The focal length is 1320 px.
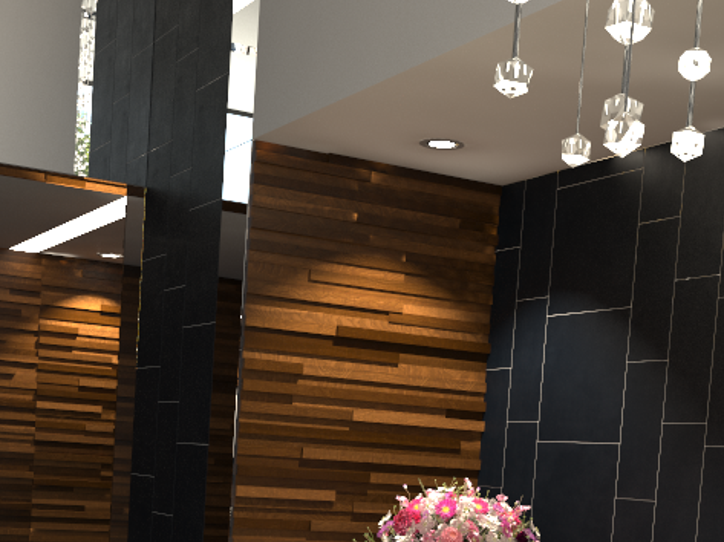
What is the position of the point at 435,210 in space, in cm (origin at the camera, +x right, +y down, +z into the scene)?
(34, -27, 639)

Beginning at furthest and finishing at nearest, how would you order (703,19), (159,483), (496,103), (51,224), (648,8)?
(51,224) → (159,483) → (496,103) → (703,19) → (648,8)

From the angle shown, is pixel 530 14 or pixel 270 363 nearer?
pixel 530 14

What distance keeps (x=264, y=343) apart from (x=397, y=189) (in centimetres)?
98

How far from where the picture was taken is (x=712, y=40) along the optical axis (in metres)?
4.33

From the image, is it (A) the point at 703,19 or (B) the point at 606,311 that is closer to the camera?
(A) the point at 703,19

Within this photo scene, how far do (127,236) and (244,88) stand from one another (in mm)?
1576

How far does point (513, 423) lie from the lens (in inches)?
244

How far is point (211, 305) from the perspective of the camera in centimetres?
620

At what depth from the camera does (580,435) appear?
18.8ft

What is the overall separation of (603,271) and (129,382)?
2.71 meters

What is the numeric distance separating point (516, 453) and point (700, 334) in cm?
125

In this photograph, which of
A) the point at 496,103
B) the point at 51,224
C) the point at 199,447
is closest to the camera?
the point at 496,103

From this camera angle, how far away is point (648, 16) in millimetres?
1413

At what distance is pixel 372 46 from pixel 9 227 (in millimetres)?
4389

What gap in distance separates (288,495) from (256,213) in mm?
1237

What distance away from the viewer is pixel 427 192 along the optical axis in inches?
251

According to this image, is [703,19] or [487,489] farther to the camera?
[487,489]

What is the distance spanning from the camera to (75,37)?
7.08 metres

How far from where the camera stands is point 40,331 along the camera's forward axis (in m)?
9.77

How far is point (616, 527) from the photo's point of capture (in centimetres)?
544

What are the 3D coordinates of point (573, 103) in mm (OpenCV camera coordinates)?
(771, -588, 5108)

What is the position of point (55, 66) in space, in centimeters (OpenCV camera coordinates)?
(-154, -99, 702)
